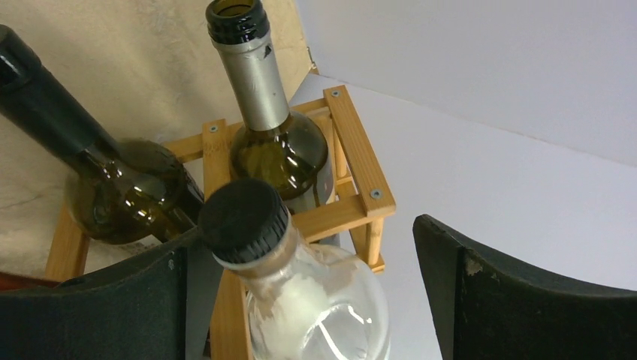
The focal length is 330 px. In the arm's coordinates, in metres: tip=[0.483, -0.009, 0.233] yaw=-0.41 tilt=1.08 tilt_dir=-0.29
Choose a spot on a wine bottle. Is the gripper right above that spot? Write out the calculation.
Wine bottle: at (134, 194)
Going straight down, the gripper lands at: (43, 101)
Error right in the picture ≈ -0.018 m (measured in the arm's xy plane; from this camera angle, the point appears right of the landing spot)
Error up in the picture ≈ -0.029 m
Picture right, in the arm's axes = (cos(yaw), sin(yaw)) = (cos(-0.41), sin(-0.41)) = (0.917, -0.399)
Picture up, in the arm's axes = (-sin(yaw), cos(yaw)) = (0.399, 0.917)
Move = error right × picture right + error up × picture up = -0.018 × (0.917, -0.399) + (-0.029) × (0.399, 0.917) = (-0.028, -0.019) m
New position = tip + move = (0.483, -0.009) + (-0.028, -0.019) = (0.455, -0.028) m
Distance to move = √((-0.028)² + (-0.019)²) = 0.034 m
Lined up (within 0.02 m)? 0.034 ≥ 0.02, so no
